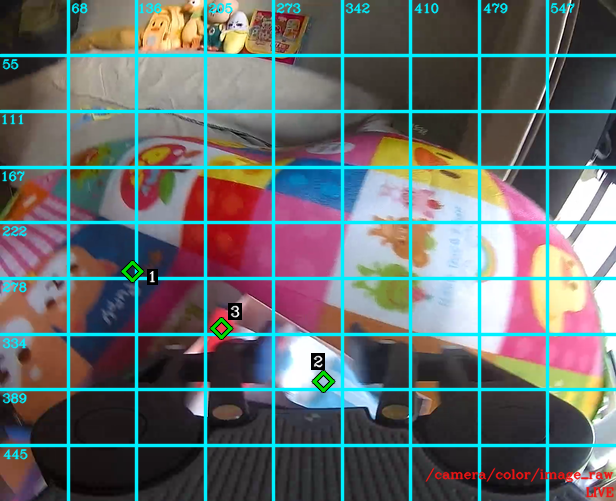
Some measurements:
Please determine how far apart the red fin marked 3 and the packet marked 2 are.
About 9.3 cm apart.
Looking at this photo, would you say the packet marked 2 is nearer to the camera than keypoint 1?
Yep
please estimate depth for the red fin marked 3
I'd say 20.0 cm.
